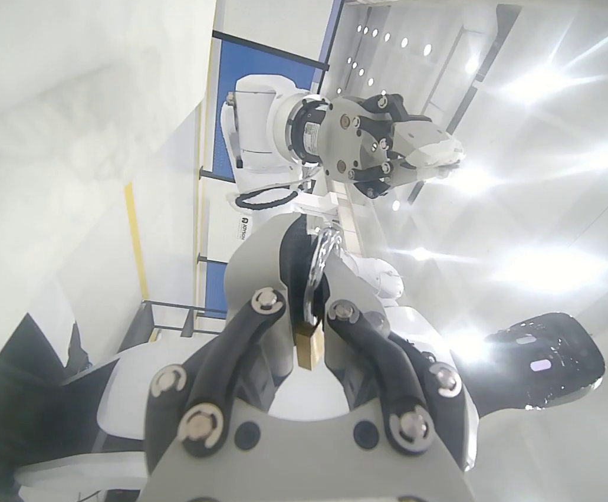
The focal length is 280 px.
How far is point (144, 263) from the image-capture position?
249.1 centimetres

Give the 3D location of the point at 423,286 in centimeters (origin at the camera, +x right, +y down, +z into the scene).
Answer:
(214.7, 63.6, 497.7)

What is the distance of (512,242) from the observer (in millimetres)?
3771

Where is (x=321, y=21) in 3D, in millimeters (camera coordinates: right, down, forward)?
(152, -2095, 2439)

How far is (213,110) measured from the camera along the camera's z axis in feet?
9.883

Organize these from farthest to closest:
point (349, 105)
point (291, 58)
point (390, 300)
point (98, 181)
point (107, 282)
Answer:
1. point (291, 58)
2. point (107, 282)
3. point (390, 300)
4. point (98, 181)
5. point (349, 105)

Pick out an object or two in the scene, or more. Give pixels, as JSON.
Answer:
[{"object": "silver shackle", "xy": [322, 255]}]

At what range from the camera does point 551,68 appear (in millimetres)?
3336

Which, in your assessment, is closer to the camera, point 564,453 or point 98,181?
point 98,181

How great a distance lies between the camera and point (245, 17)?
2.413 meters

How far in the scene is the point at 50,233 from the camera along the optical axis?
0.731 feet

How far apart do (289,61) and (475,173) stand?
339.6 centimetres

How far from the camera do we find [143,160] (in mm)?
375

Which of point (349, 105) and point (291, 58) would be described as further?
point (291, 58)

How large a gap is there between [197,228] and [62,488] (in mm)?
4224

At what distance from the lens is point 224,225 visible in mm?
4480

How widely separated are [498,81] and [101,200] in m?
5.557

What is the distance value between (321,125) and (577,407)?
3957 millimetres
